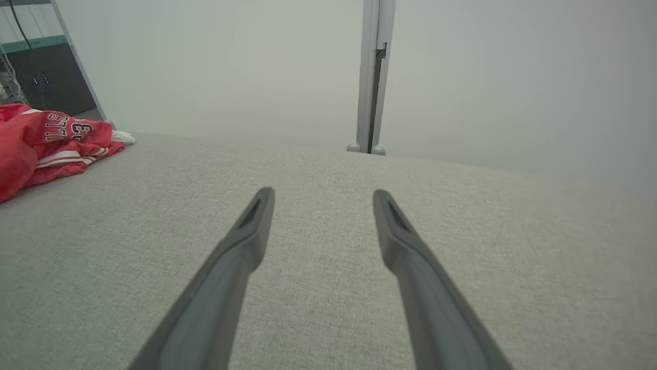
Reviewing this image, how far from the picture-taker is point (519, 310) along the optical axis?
7.26 inches

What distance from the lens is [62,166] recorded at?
34.6 cm

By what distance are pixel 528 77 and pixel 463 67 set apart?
0.437ft

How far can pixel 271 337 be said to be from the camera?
0.172 meters

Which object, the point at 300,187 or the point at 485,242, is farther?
the point at 300,187

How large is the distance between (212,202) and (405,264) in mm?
268

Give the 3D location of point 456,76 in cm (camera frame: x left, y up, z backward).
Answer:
(-28.3, 23.1, -54.3)

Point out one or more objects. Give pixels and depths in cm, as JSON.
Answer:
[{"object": "garment", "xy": [46, 141], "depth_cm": 33.2}]

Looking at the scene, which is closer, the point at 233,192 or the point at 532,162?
the point at 233,192

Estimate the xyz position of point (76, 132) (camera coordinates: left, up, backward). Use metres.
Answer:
(0.373, 0.073, -0.356)

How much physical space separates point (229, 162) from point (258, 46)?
40.2 centimetres

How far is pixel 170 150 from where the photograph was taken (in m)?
0.428

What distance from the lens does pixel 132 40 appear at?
0.718m

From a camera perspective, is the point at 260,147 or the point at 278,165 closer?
the point at 278,165

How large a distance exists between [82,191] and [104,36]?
0.721 meters

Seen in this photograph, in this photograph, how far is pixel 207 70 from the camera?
2.312 ft

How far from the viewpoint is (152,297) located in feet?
0.644

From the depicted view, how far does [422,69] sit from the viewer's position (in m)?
0.554
